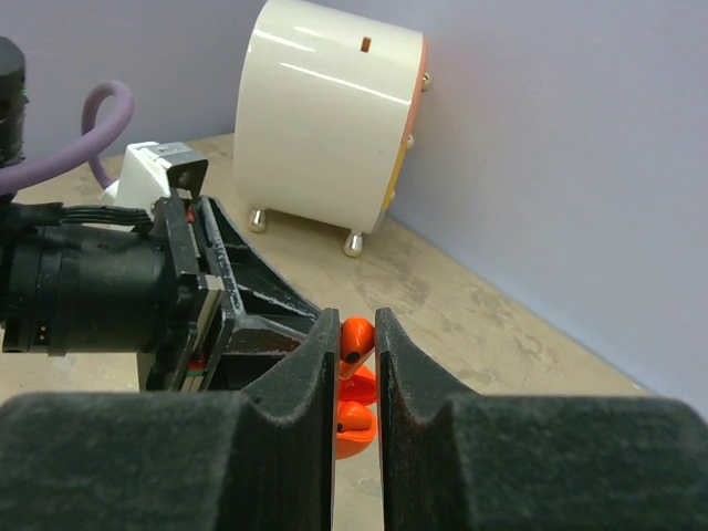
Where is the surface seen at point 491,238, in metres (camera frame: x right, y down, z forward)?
(0.179, -0.045, 0.598)

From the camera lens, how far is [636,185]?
1.534 ft

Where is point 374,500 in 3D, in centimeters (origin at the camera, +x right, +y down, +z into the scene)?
(1.0, 17.9, 33.8)

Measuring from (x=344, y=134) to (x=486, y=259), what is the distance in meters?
0.29

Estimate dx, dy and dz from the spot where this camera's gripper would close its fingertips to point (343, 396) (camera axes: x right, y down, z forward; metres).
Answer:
(-0.008, 0.047, 0.070)

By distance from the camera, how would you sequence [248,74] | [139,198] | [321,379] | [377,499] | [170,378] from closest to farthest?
[321,379], [170,378], [139,198], [377,499], [248,74]

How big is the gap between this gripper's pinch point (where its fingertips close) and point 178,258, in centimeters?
8.5

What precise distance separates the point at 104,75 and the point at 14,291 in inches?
20.73

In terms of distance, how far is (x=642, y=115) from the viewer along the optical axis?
17.40 inches

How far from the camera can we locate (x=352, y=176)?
17.90 inches

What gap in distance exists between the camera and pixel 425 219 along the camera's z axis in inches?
25.75

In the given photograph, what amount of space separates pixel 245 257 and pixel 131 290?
6.3 cm

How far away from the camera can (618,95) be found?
44.7cm

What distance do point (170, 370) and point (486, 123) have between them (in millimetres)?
488

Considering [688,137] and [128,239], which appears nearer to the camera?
[128,239]

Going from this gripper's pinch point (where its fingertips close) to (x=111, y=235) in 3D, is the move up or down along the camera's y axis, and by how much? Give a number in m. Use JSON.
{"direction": "up", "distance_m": 0.032}

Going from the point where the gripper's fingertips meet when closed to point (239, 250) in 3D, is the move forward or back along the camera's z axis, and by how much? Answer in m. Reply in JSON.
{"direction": "forward", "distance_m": 0.079}

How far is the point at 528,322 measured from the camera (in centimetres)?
55.3

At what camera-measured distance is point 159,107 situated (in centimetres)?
64.5

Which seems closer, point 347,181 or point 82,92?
point 347,181

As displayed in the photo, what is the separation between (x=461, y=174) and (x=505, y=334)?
222 mm

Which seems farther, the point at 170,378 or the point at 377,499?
the point at 377,499

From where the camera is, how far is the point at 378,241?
60.3 cm

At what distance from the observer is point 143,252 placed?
0.19 meters

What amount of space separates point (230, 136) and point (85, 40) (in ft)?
0.79

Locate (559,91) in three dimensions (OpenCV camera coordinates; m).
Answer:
(0.221, -0.201, 0.480)

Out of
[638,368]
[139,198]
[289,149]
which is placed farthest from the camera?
[638,368]
